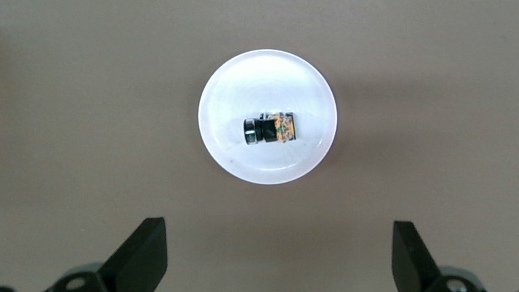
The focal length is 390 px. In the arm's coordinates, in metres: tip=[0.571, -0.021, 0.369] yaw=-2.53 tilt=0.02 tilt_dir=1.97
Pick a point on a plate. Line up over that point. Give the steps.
Plate: at (258, 82)
Going straight down, the gripper lands at: (299, 95)
Gap right in the picture ≈ -0.055 m
Gap up in the picture ≈ 0.019 m
Picture right, in the arm's axes = (cos(yaw), sin(yaw)) = (cos(-2.53), sin(-2.53)) = (-0.819, -0.574)
Picture up, in the arm's axes = (-sin(yaw), cos(yaw)) = (0.574, -0.819)
Move = gap right × picture right + gap up × picture up = -0.055 × (-0.819, -0.574) + 0.019 × (0.574, -0.819) = (0.056, 0.016) m
New position = tip + move = (0.571, -0.021) + (0.056, 0.016) = (0.627, -0.005) m
Distance to move = √(0.056² + 0.016²) = 0.058 m
Already lined up (within 0.02 m)? 0.058 ≥ 0.02, so no
